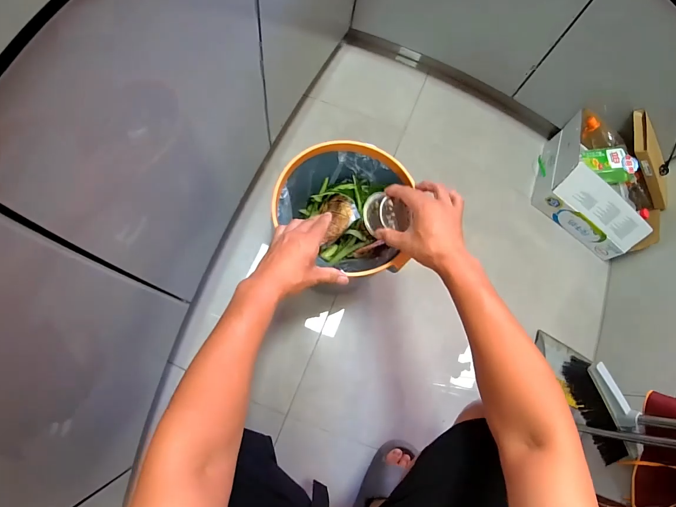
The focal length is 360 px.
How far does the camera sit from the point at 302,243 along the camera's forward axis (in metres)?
0.491

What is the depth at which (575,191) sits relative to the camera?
2.662 feet

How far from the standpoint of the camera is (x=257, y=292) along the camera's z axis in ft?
1.421

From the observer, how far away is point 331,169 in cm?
69.4

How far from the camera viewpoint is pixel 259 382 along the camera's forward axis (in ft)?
2.474

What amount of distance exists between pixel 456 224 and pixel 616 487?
0.774 meters

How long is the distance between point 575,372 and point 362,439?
515 millimetres

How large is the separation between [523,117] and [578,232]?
0.404m

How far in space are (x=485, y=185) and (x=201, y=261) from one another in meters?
0.779

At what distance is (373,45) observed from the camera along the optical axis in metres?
1.025

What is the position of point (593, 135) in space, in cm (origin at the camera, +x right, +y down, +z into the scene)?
(72.8, -36.4, 81.2)

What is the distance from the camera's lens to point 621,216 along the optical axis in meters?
0.779

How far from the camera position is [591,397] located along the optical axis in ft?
2.007

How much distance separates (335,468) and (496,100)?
1.141m

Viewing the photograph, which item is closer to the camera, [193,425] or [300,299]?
[193,425]

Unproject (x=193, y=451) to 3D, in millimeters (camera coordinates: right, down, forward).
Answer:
(-130, 172, 268)

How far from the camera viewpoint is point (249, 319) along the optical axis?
39.9 centimetres

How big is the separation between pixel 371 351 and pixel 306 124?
2.015ft

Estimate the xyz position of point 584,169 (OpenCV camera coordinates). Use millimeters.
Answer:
(626, -233, 752)

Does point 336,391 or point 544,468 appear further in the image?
point 336,391
